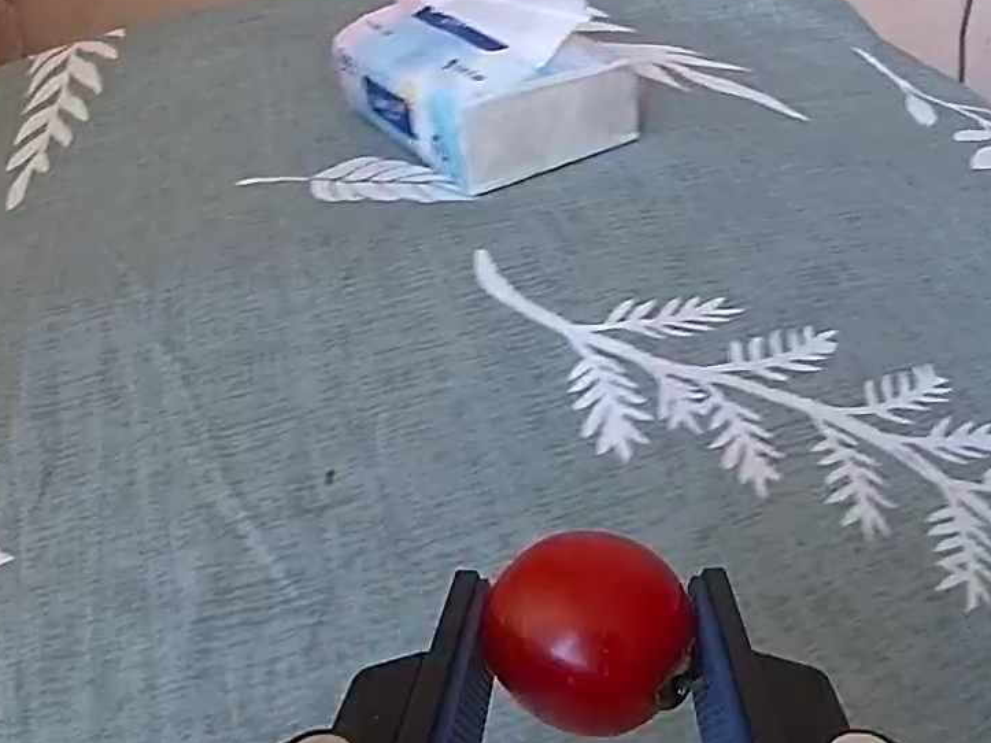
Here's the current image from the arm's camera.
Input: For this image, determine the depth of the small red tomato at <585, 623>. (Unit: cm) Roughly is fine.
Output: roughly 10 cm
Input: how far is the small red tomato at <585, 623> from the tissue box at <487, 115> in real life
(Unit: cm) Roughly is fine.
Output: roughly 25 cm
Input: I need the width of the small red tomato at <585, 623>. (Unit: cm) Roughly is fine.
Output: roughly 3 cm
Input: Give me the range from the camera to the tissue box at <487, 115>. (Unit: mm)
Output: roughly 317 mm
